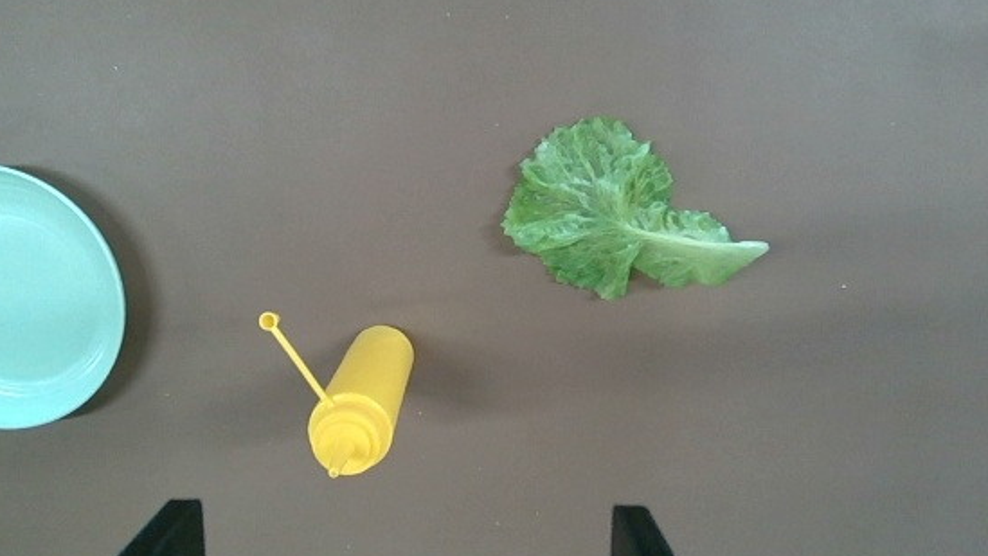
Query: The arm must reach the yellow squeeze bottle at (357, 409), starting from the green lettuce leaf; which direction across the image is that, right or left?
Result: left
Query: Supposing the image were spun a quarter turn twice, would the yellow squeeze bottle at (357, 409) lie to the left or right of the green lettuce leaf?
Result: right
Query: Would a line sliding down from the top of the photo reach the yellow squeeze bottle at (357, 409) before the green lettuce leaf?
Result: no
